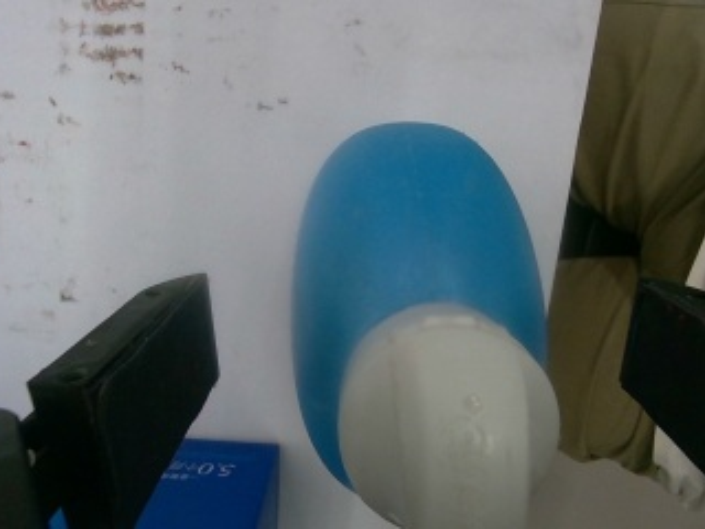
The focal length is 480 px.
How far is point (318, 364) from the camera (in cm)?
7.4
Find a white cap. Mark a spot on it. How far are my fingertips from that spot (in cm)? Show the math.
Where the fingertips would meet: at (410, 297), depth ≈ 11.4 cm
White cap: at (450, 406), depth ≈ 6.0 cm
Forward = object depth - fingertip depth = 6.0 - 11.4 = -5.4 cm
Right of the fingertips ≈ 0.0 cm
Down from the fingertips ≈ 1.0 cm
Distance = √(forward² + right² + down²) = √((-5.4)² + 0.0² + 1.0²) = 5.5 cm
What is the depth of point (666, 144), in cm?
35.1
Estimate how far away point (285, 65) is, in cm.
23.5
